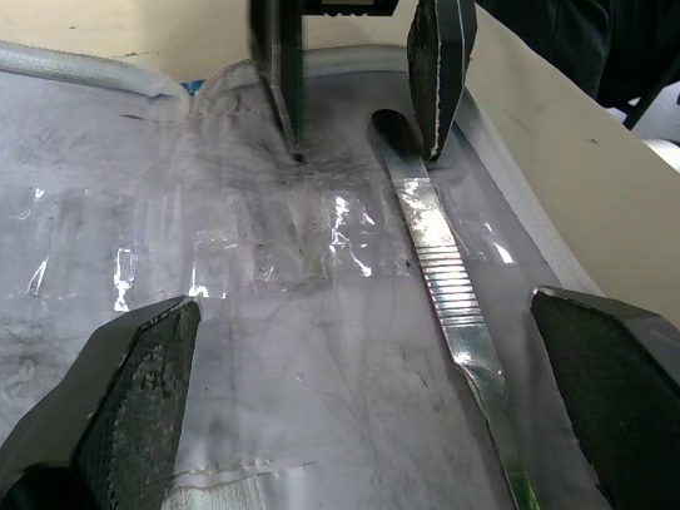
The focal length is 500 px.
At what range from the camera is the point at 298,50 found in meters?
0.130

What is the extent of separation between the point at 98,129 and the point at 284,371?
94 millimetres

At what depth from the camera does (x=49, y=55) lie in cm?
14.8

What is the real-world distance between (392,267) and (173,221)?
5.2 centimetres

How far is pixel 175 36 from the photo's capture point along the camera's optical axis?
7.77 inches

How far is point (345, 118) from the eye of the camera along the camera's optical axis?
14.7cm

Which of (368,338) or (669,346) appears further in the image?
(368,338)

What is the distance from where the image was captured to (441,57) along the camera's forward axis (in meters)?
0.133

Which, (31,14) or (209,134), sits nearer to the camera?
(209,134)

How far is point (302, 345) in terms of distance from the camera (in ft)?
0.317

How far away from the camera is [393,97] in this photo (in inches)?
6.18

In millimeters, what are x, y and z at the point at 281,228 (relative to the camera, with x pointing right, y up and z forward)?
(-14, 6, 116)

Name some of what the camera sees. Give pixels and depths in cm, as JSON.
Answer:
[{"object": "straight instrument", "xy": [451, 285], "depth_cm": 10.9}]

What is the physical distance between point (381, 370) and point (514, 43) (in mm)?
162

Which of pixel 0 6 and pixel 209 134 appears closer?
pixel 209 134

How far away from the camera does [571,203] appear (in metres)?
0.135

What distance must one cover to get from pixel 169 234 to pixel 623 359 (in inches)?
3.60

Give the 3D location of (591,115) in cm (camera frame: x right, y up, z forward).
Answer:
(8.2, 4.5, 16.4)
